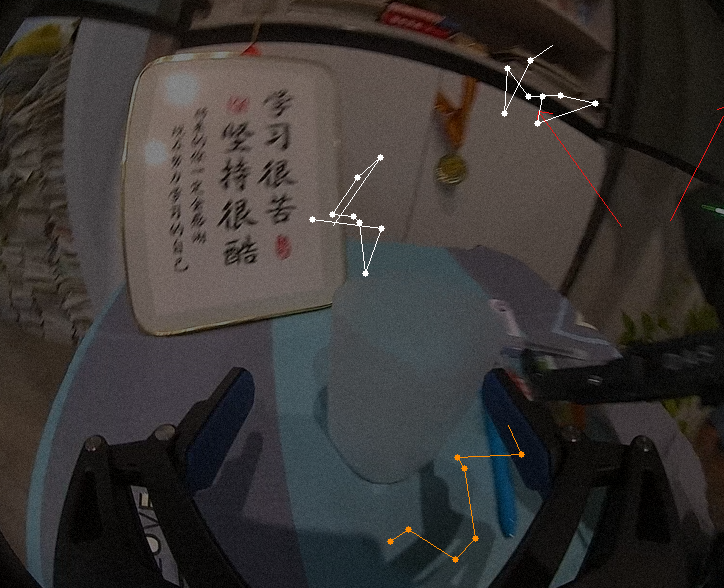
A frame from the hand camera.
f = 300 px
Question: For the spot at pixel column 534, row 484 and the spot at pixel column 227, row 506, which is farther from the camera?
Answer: The spot at pixel column 227, row 506.

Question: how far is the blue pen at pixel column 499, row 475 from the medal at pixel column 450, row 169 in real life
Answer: Roughly 52.7 centimetres.

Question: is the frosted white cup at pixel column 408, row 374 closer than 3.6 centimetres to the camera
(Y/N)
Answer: N.

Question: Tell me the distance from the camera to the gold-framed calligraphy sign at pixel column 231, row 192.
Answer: Roughly 20.9 centimetres.

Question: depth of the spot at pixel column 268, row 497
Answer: Roughly 12.2 centimetres.

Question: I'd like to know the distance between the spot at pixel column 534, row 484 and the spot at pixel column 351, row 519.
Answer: Roughly 10.1 centimetres.

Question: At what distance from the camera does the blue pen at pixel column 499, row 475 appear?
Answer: Roughly 14.5 centimetres.

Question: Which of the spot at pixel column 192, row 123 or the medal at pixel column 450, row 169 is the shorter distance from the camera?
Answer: The spot at pixel column 192, row 123.

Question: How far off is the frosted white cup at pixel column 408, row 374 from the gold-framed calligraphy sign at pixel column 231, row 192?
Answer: Roughly 19.9 centimetres.

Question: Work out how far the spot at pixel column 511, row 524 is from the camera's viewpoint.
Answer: Roughly 11.5 centimetres.

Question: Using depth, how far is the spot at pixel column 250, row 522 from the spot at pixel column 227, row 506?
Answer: Roughly 1.5 centimetres.

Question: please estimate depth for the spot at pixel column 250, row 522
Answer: Roughly 10.7 centimetres.

